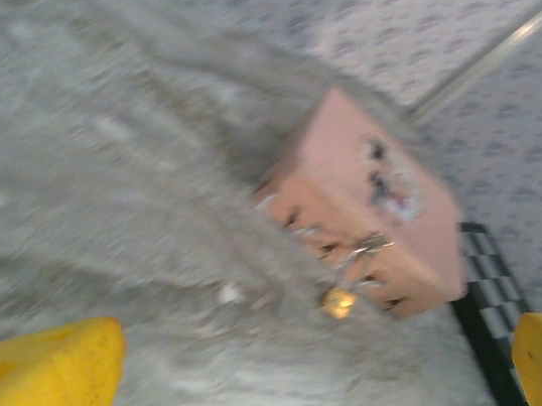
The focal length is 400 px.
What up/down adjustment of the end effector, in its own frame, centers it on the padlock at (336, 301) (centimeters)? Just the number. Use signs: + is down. 19.7
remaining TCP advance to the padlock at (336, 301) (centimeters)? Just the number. 23.6
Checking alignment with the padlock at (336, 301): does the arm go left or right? right
